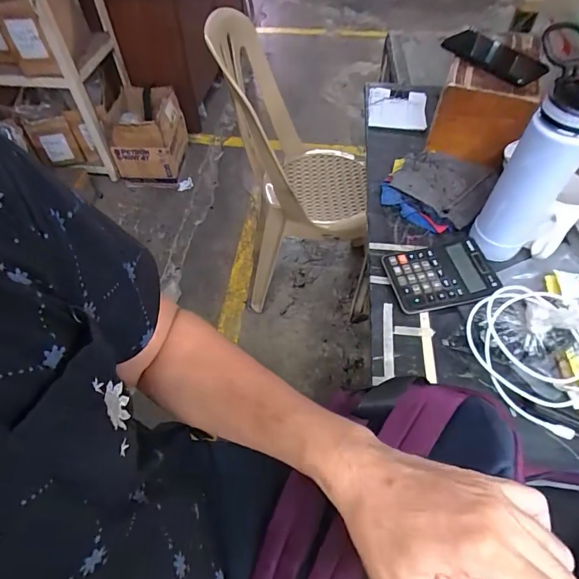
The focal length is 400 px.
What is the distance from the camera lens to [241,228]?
1764 mm

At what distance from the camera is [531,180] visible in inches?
20.51

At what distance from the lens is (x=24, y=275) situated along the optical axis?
0.22m

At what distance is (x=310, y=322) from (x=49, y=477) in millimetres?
1236

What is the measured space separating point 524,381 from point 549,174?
10.25 inches

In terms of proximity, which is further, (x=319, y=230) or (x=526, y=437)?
(x=319, y=230)

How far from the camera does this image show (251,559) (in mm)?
444

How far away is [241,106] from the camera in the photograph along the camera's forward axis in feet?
2.93

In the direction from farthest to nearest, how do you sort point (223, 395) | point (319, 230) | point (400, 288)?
point (319, 230)
point (400, 288)
point (223, 395)

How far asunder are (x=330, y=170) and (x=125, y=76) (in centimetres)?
150.2

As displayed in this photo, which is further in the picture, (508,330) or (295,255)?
(295,255)

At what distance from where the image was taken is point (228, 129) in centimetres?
225.6

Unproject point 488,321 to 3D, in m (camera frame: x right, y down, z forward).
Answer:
(0.246, 0.039, 0.507)

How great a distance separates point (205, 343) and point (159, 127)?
5.320 feet

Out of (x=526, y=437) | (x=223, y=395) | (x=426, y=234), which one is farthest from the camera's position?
(x=426, y=234)

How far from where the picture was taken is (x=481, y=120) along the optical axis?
2.114 ft

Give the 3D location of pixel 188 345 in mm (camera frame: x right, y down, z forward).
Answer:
(-94, 52, 377)

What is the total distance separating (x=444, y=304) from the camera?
56.4 cm

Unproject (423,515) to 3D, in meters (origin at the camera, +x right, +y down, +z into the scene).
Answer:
(0.077, 0.129, 0.236)

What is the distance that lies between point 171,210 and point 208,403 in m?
1.69

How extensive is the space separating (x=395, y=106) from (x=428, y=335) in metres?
0.54

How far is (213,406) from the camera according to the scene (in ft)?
1.12

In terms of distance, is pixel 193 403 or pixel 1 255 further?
pixel 193 403
